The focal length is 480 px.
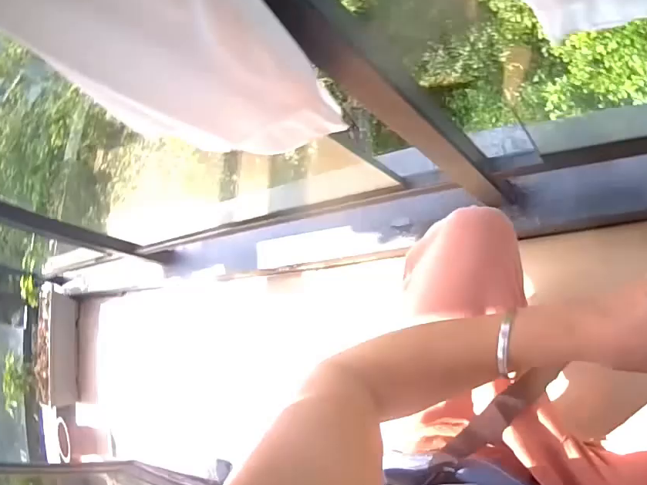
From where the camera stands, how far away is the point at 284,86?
0.363 meters

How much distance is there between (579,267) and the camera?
0.695 metres

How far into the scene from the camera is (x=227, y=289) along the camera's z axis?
114.7 centimetres

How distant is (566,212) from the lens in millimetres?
667

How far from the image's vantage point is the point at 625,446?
38.8 cm

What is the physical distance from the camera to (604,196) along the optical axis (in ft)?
2.044

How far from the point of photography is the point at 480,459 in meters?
0.437

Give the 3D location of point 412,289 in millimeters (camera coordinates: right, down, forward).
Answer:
(108, 58, 573)

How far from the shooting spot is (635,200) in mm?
590

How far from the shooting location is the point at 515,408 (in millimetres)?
458

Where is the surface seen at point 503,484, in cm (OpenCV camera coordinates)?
(16.5, 24.9, 41.2)

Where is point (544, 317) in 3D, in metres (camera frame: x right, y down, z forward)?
(0.149, 0.054, 0.299)
